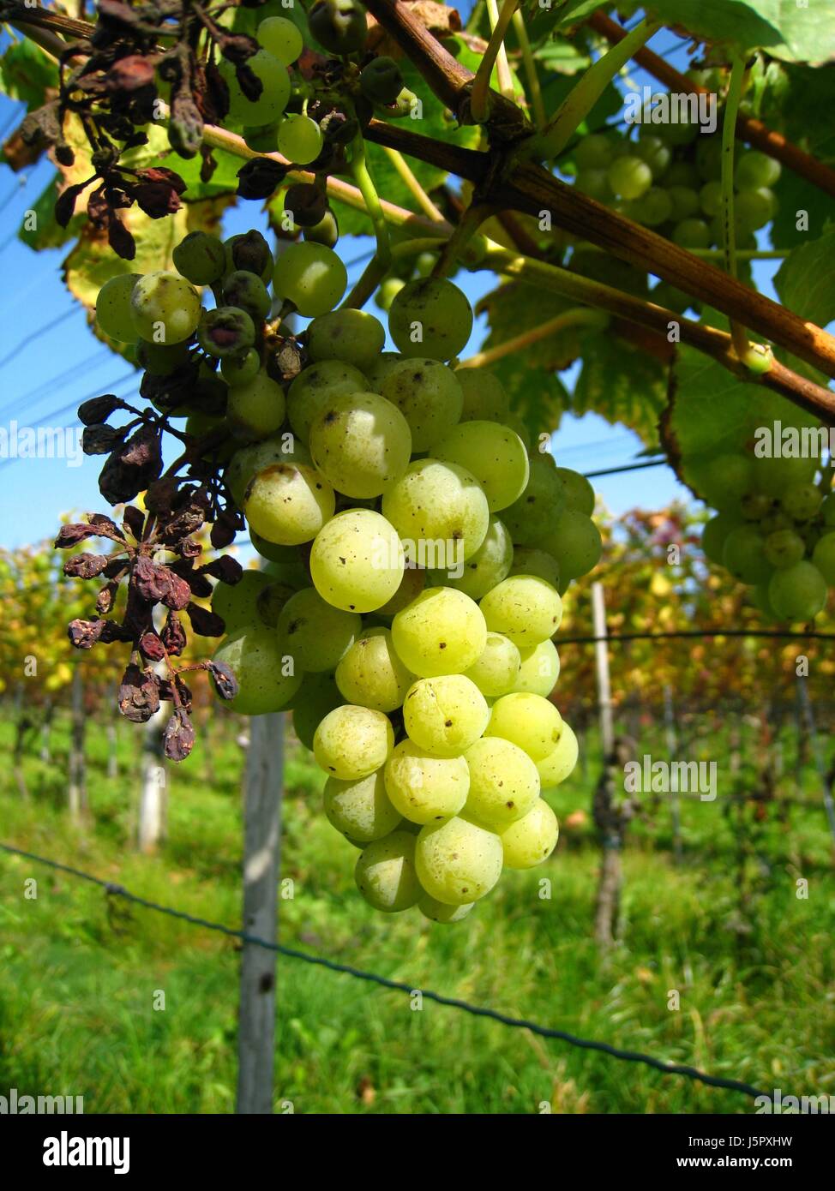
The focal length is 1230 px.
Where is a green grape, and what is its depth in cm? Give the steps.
Location: (437, 512)
Opposite edges: (410, 463), (465, 559)
Size in the image = √((465 - 410)² + (559 - 463)²) = 111 px
True size ≈ 1.8 cm
Depth = focal length · true size / size in the image = 1230 · 1.8 / 111 = 19.9 cm
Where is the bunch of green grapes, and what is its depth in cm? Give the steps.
Location: (410, 598)
Opposite edges: (305, 246), (448, 922)
Size in the image = √((448 - 305)² + (922 - 246)²) = 691 px
True size ≈ 11.6 cm
Depth = focal length · true size / size in the image = 1230 · 11.6 / 691 = 20.6 cm
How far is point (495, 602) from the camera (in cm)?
21.8
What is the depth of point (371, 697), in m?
0.208
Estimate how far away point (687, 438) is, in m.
0.297
